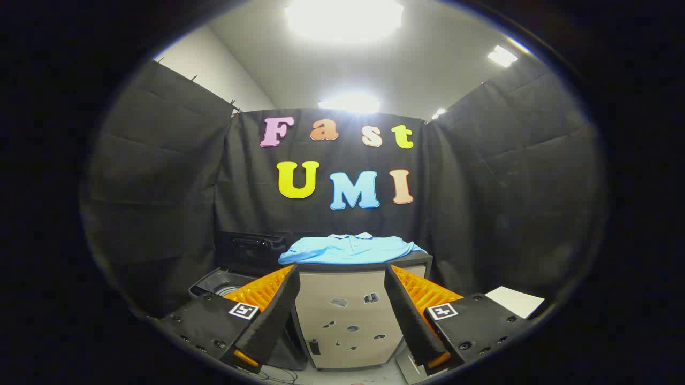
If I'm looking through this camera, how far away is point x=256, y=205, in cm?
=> 114
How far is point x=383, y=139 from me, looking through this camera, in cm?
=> 132
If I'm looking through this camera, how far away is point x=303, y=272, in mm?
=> 377
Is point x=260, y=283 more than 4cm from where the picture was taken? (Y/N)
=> Y
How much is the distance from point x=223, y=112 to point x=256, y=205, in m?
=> 1.02
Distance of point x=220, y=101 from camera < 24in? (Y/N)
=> N
